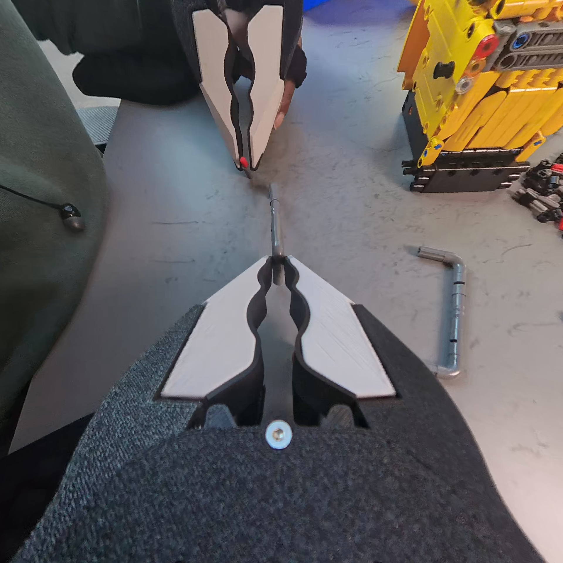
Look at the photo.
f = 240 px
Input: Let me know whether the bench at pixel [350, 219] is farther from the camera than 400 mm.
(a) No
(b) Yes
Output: a
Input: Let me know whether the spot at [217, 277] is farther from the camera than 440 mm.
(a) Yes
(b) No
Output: b
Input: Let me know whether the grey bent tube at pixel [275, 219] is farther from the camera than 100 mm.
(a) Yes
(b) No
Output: a
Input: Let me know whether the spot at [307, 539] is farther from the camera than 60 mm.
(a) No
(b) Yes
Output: a
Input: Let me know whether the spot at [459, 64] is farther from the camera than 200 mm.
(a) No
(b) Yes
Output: a
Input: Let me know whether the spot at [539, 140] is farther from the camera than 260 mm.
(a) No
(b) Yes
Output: a
